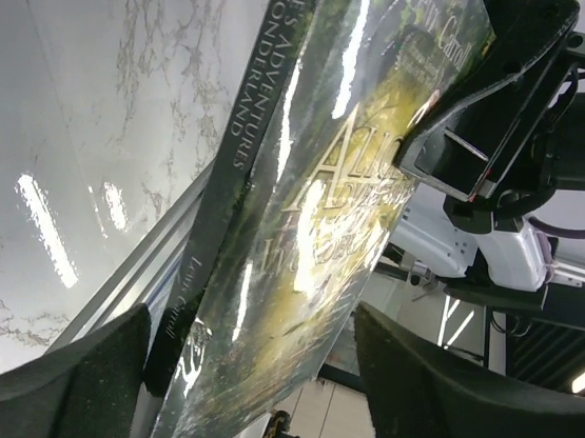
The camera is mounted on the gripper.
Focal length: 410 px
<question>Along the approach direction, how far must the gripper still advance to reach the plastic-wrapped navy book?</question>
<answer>1.4 cm</answer>
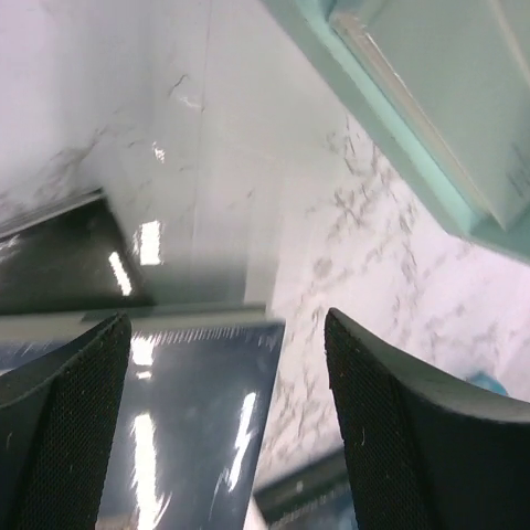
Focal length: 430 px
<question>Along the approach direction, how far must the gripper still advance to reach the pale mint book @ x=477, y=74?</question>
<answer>10.5 cm</answer>
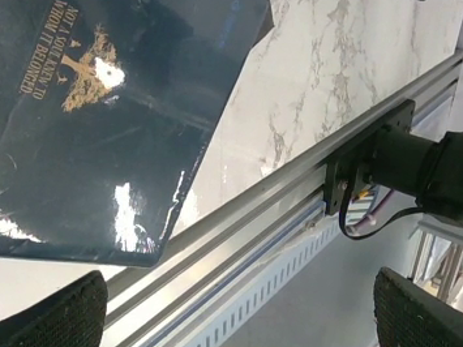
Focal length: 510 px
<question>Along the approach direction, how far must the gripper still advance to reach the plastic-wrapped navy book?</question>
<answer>6.6 cm</answer>
